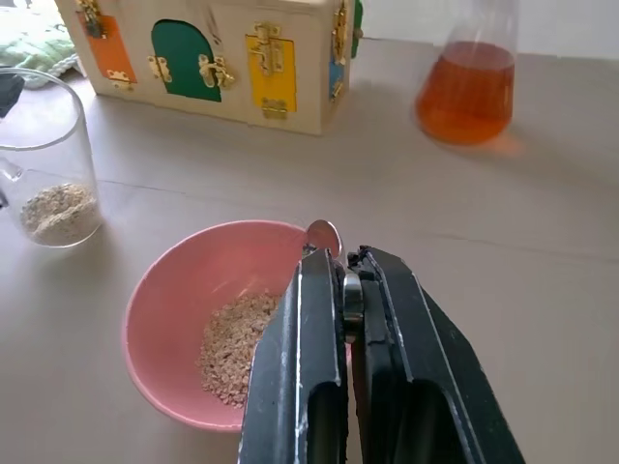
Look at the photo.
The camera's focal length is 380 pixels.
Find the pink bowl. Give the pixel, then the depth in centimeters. x=165, y=301, 23.2 cm
